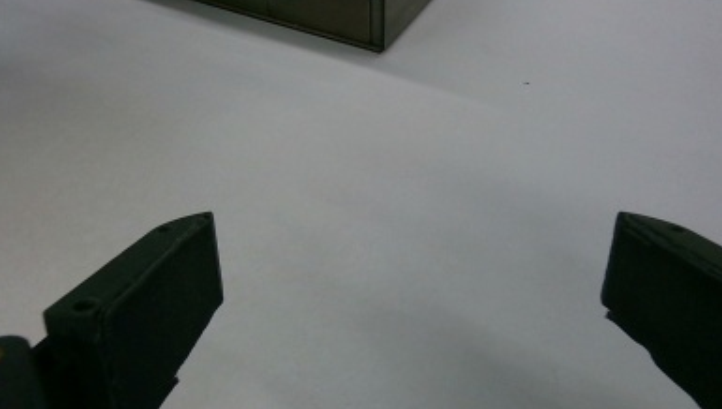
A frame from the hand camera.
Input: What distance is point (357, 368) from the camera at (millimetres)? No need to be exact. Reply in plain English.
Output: It's roughly 129 mm from the lens.
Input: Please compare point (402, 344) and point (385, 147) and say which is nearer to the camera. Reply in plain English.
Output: Looks like point (402, 344).
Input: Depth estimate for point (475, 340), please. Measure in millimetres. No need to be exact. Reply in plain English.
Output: Roughly 132 mm from the viewpoint.
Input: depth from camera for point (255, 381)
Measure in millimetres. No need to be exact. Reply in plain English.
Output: Roughly 128 mm.
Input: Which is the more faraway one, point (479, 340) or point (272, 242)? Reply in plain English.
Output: Point (272, 242) sits farther back.
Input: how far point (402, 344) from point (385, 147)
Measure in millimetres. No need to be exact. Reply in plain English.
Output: roughly 91 mm
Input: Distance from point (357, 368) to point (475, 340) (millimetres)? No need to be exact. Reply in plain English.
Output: Close to 39 mm.
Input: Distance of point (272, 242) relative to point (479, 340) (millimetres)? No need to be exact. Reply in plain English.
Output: About 83 mm.
